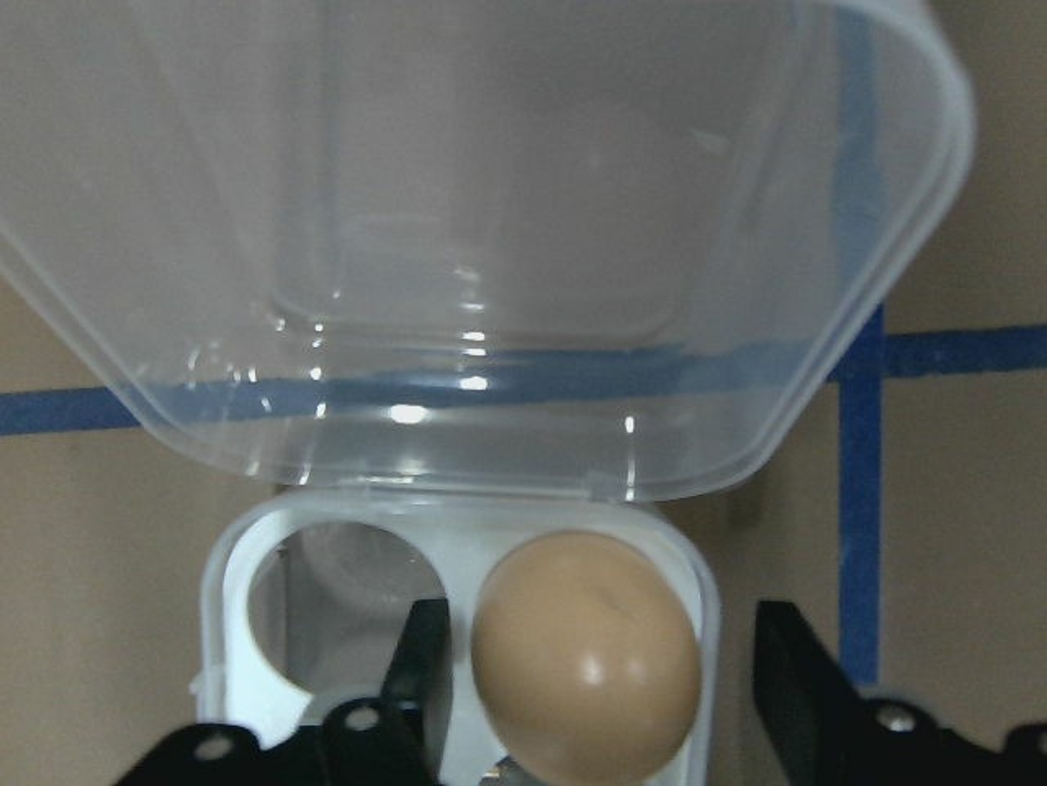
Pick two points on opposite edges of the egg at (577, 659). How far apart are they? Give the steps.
True size ≈ 4.1 cm
Edges: (471, 659), (699, 659)
Apparent size = 699 − 471 = 228 px
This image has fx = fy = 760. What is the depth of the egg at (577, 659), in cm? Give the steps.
Distance from the camera = focal length × true size ÷ apparent size = 760 × 4.1 ÷ 228 = 13.7 cm
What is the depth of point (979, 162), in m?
0.167
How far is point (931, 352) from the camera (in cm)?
17.4
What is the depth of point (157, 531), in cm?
18.3
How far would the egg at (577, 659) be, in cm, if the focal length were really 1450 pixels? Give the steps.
Distance from the camera = focal length × true size ÷ apparent size = 1450 × 4.1 ÷ 228 = 26.1 cm
